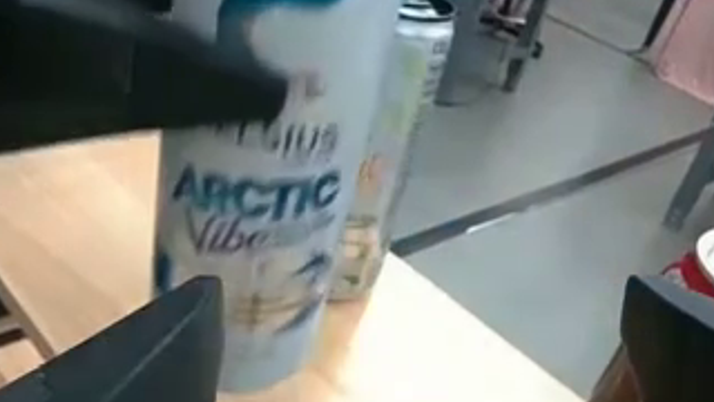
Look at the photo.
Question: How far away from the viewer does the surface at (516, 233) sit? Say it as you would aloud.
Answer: two hundred fifty-two centimetres

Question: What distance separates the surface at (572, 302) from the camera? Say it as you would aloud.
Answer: two hundred twenty-four centimetres

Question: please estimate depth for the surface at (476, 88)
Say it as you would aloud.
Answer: three hundred sixty centimetres

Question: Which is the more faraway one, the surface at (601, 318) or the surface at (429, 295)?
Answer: the surface at (601, 318)

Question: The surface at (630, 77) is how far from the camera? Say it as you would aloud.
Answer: four hundred forty-three centimetres

